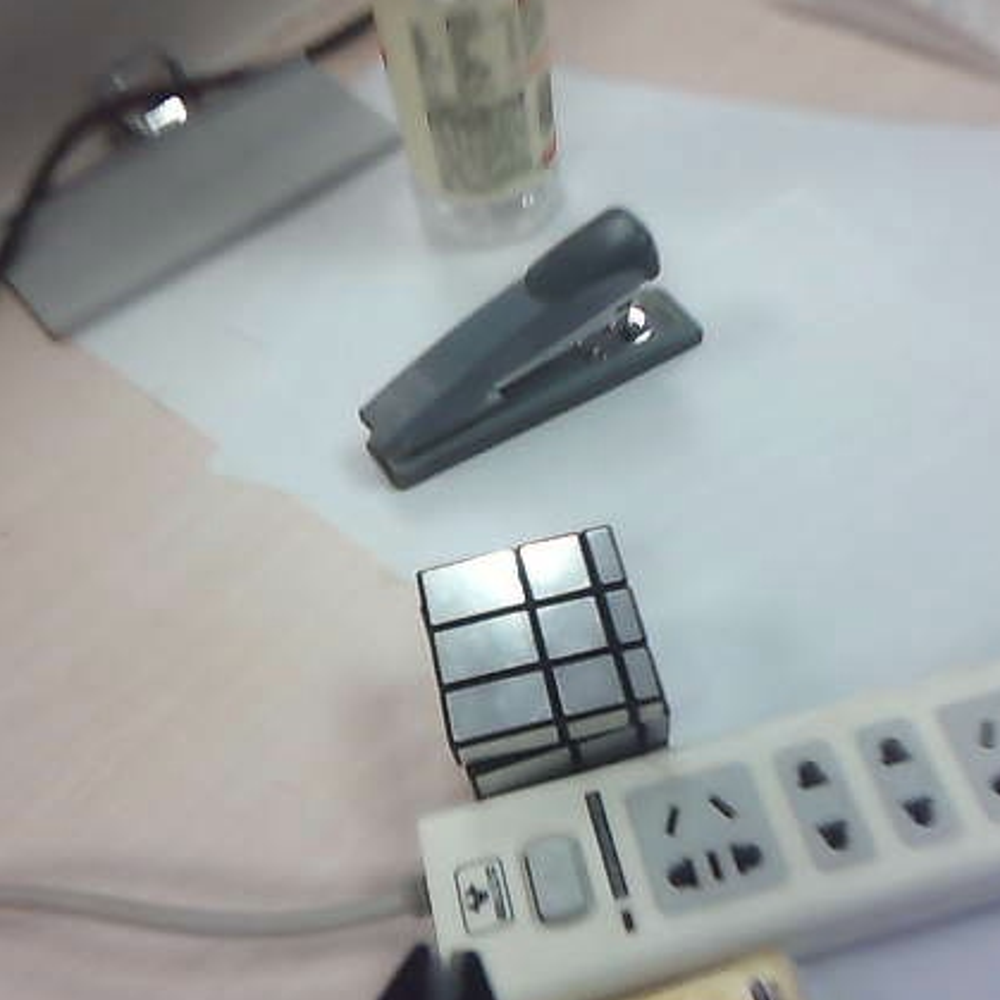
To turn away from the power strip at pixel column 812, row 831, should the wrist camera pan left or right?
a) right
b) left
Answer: b
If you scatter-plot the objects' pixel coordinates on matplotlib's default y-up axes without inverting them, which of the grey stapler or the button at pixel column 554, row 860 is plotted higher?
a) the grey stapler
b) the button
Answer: b
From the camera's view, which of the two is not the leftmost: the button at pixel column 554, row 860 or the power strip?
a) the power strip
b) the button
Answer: a
